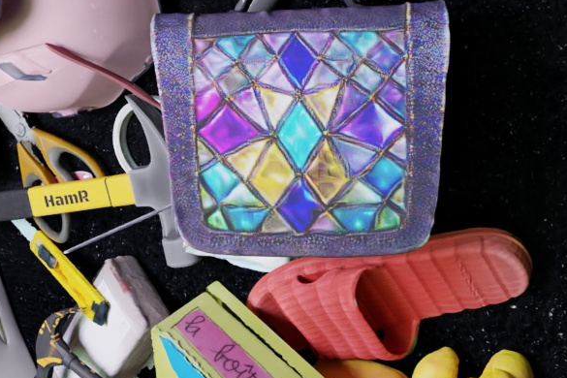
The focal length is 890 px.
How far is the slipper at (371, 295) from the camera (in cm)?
72.0
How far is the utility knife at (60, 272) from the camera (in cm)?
96.6
